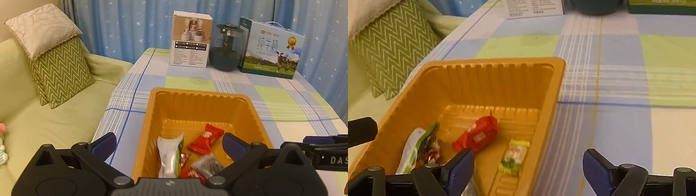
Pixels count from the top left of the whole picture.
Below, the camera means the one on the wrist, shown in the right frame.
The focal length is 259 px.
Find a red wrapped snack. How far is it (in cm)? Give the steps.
Position in the image: (478, 133)
Opposite edges: (469, 128), (487, 146)
Apparent size = √((487 - 469)² + (146 - 128)²) = 25 px
Physical size ≈ 3.0 cm
Distance from the camera = focal length · physical size / apparent size = 259 · 3.0 / 25 = 31.1 cm
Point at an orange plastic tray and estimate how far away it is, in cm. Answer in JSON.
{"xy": [549, 87], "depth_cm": 27.3}
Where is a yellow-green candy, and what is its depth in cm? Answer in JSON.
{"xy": [514, 157], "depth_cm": 27.8}
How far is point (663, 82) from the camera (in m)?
0.325
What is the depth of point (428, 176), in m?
0.085
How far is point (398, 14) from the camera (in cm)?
104.3
